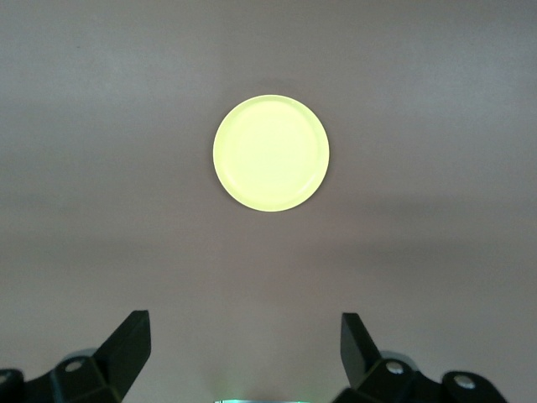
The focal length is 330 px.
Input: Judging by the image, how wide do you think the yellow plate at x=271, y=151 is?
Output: 18.5 centimetres
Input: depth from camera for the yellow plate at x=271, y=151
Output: 53.0 centimetres
